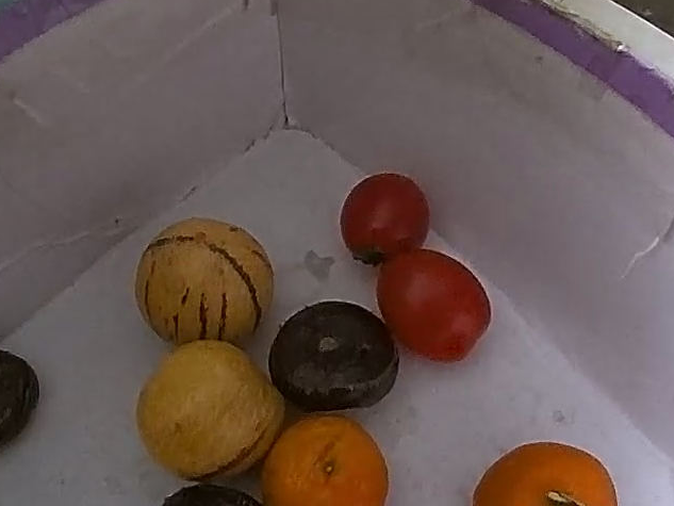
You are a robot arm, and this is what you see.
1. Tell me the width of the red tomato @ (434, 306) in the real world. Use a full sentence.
A gripper closing on the red tomato @ (434, 306) needs an opening of about 1.6 inches.
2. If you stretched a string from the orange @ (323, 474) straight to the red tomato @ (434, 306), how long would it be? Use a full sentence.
The Euclidean distance from the orange @ (323, 474) to the red tomato @ (434, 306) measures 2.6 inches.
